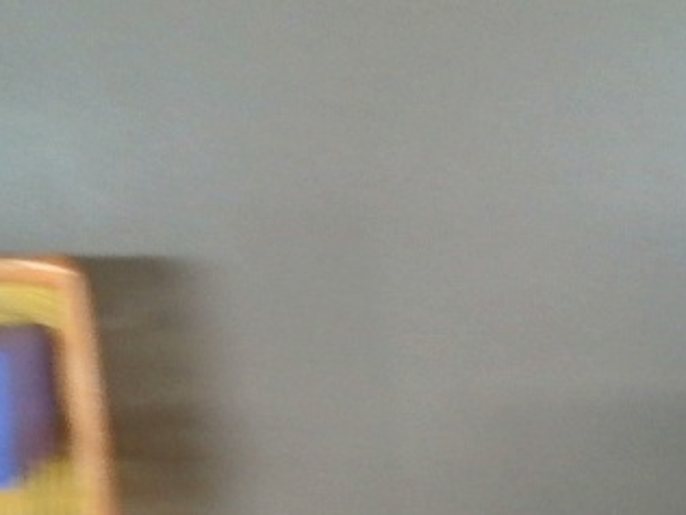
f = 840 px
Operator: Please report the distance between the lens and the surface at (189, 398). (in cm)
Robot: 41.2cm.
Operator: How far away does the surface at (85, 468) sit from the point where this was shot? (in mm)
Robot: 346mm.
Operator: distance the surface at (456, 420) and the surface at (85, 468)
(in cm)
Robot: 17.2cm.
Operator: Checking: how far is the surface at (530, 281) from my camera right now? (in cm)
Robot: 39.8cm.
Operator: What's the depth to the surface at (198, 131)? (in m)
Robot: 0.407m.
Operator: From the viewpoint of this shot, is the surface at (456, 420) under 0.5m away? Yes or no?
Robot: Yes.
